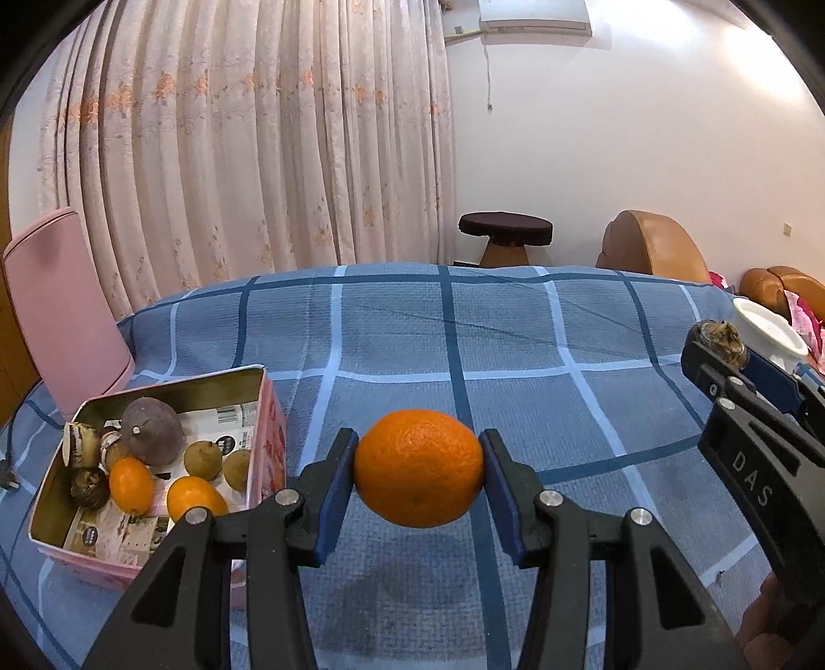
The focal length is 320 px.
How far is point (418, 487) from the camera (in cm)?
9.3
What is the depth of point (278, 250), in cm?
115.8
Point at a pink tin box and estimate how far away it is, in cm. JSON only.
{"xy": [247, 387], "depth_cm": 21.2}
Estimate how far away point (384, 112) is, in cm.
138.5
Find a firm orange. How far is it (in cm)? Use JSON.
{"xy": [419, 464], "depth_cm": 9.4}
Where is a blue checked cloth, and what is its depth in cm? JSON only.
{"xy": [565, 359], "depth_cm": 27.0}
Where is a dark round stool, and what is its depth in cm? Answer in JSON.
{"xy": [511, 231], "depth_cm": 177.4}
